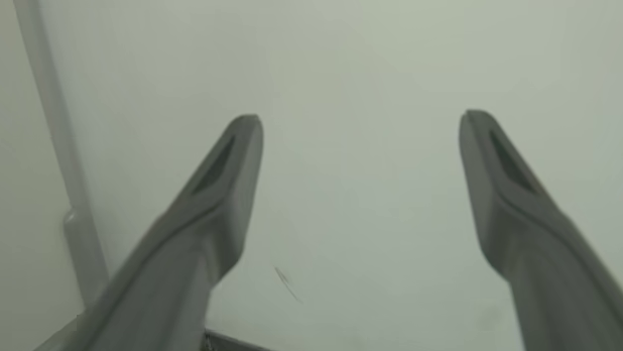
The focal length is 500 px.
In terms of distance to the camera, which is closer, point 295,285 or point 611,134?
point 611,134

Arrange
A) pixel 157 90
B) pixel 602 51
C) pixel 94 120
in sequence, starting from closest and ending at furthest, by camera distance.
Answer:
pixel 602 51
pixel 157 90
pixel 94 120

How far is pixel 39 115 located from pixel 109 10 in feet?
0.64

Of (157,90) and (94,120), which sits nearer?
(157,90)

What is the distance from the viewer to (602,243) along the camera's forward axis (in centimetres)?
45.7

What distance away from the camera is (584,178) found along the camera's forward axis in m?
0.44

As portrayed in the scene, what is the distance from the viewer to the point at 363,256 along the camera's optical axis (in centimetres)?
60.0

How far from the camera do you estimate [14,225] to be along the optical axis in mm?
698

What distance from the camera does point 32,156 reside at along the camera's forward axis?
705mm

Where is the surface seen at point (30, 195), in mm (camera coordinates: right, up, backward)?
(-384, -25, -711)

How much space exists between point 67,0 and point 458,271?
587 mm

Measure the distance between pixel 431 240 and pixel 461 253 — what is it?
0.03 meters

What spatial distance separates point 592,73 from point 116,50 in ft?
1.79

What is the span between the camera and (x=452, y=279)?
55.6 centimetres

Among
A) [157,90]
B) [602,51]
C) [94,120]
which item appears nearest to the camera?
[602,51]

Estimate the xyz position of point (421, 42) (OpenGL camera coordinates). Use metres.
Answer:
(0.102, 0.123, -0.452)

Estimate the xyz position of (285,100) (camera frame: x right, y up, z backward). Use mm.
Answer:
(-28, 84, -554)

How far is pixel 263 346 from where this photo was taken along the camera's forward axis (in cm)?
76.0

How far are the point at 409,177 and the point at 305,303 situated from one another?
0.820 feet

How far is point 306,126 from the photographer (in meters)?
0.56

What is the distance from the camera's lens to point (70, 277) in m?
0.79

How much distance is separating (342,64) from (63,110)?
45.4 centimetres
